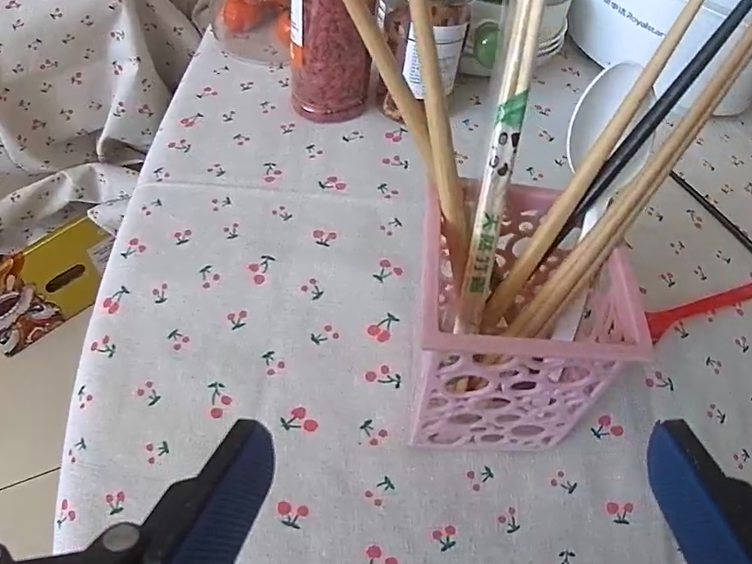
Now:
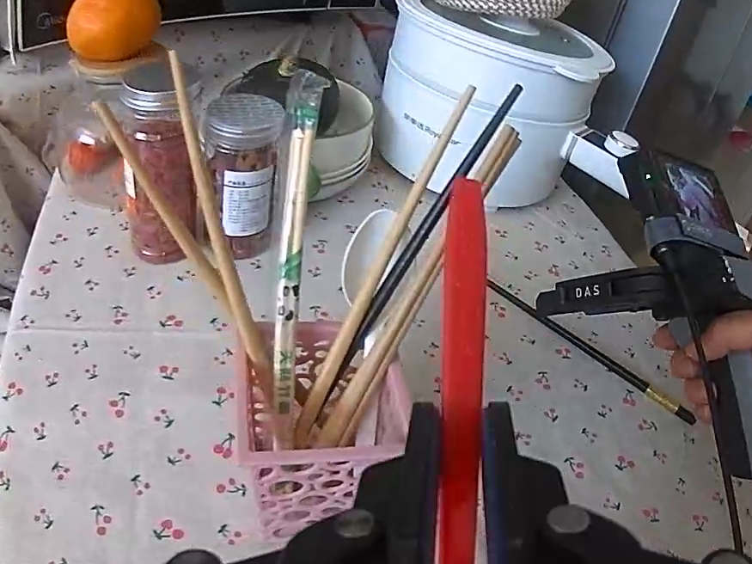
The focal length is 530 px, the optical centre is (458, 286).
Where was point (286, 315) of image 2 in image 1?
[499, 169]
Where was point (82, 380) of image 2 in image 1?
[219, 240]
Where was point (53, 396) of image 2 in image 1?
[182, 256]
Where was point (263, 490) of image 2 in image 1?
[437, 384]
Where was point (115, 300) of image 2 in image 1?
[268, 157]
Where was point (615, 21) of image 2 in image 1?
out of view
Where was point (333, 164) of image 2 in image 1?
hidden
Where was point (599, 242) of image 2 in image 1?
out of view
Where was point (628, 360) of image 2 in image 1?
out of view
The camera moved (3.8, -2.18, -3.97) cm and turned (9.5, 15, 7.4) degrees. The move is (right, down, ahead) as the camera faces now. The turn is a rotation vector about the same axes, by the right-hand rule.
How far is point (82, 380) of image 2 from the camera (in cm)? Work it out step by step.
Match in image 1: (219, 240)
Lens distortion: too large to triangulate
Depth ≈ 27.3 cm
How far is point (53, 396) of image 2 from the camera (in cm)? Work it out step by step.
Match in image 1: (182, 256)
Lens distortion: too large to triangulate
Depth ≈ 25.6 cm
